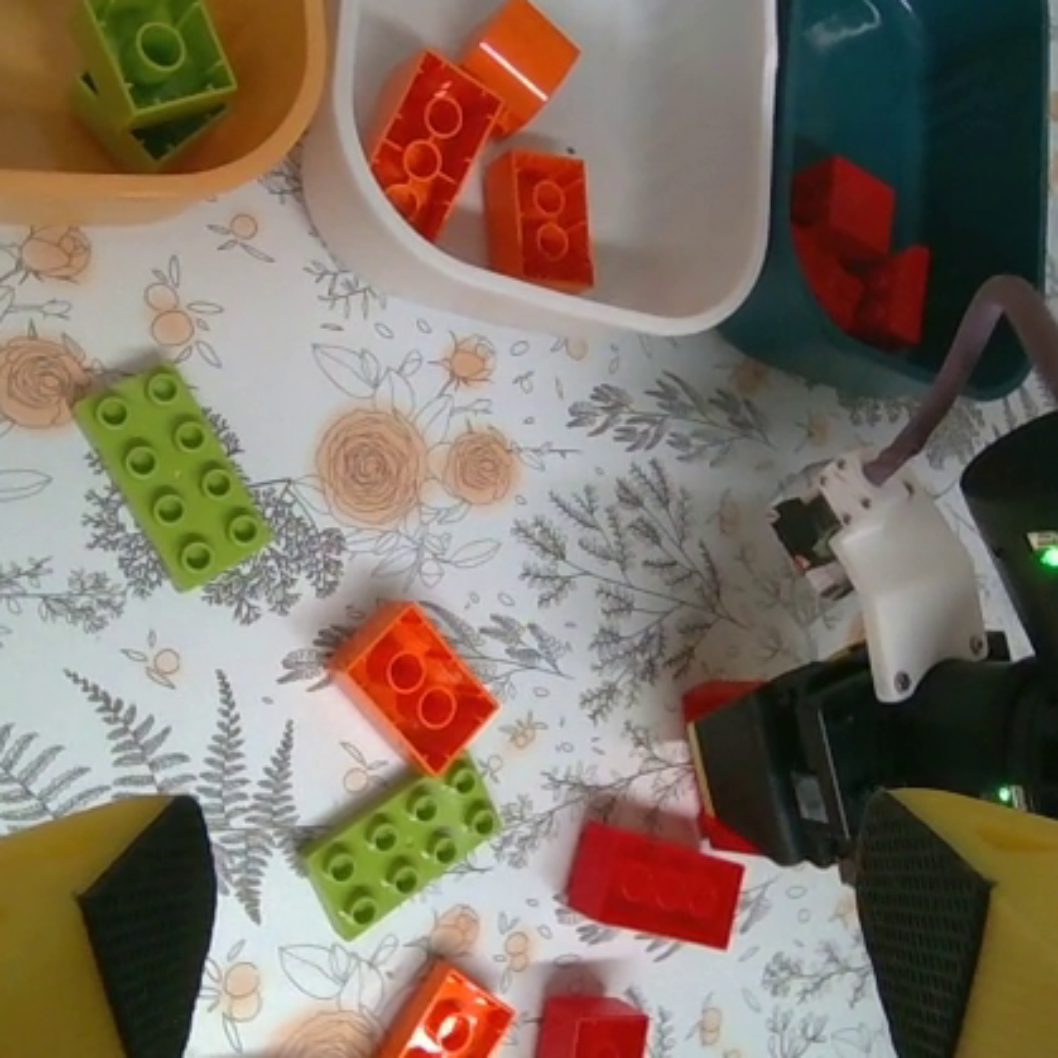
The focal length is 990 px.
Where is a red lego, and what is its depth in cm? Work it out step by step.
Location: (640, 882)
Endpoints: (643, 930), (666, 841)
Apparent size = √((666 − 643)² + (930 − 841)²) = 92 px
Physical size ≈ 3.2 cm
Distance = focal length × physical size ÷ apparent size = 990 × 3.2 ÷ 92 = 34.4 cm
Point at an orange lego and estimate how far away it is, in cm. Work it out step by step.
Location: (420, 693)
Endpoints: (363, 627), (466, 742)
Apparent size = √((466 − 363)² + (742 − 627)²) = 154 px
Physical size ≈ 5.1 cm
Distance = focal length × physical size ÷ apparent size = 990 × 5.1 ÷ 154 = 32.8 cm
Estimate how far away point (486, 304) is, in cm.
30.8
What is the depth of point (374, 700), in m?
0.316
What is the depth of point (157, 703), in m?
0.292
